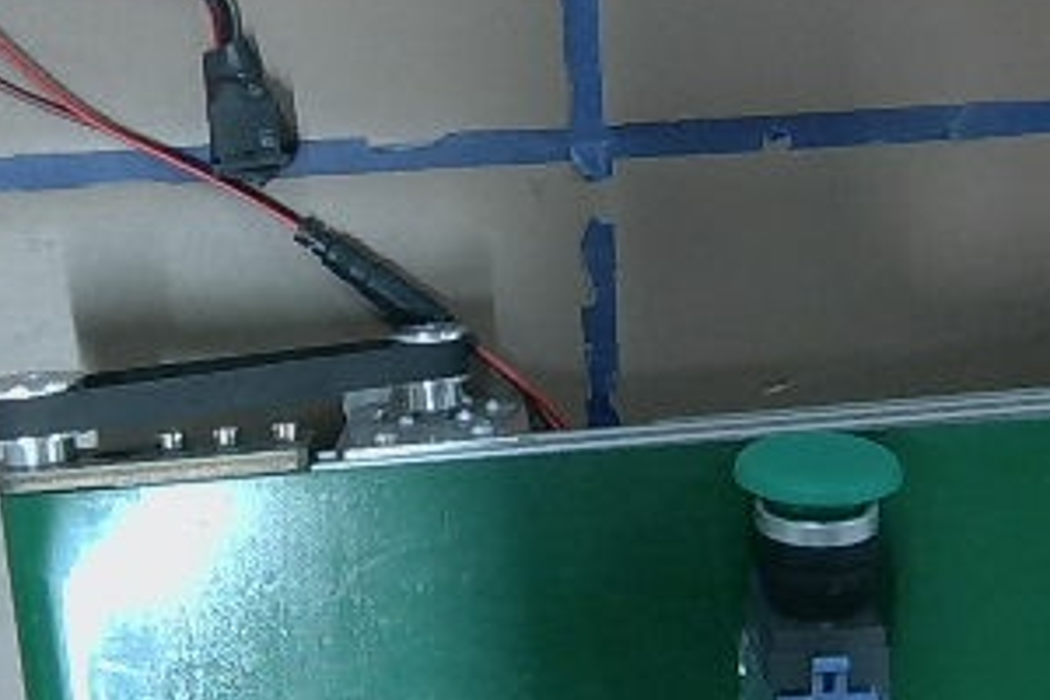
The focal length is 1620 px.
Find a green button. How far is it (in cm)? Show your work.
Pixel: (799, 470)
Edge pixels: (736, 470), (901, 470)
Span in pixels = 901 - 736 = 165 px
True span ≈ 4.0 cm
Distance = focal length × true span / span in pixels = 1620 × 4.0 / 165 = 39.3 cm
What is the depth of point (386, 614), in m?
0.410
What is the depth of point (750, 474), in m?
0.396
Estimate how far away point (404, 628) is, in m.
0.411
